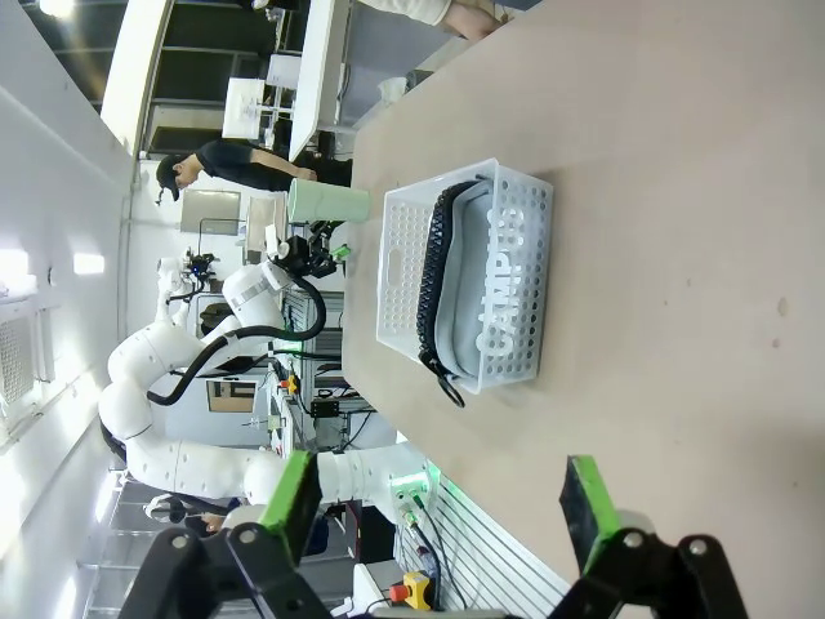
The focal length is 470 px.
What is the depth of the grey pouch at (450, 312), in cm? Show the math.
Actual size ≈ 20.1 cm
Edge pixels: (444, 390), (460, 184)
Size in pixels = sqrt((460 - 444)^2 + (390 - 184)^2) = 207 px
Distance from the camera = focal length * actual size / size in pixels = 470 * 20.1 / 207 = 45.6 cm
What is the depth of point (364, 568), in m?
1.15
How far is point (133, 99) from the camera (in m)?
4.80
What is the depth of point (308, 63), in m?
1.97
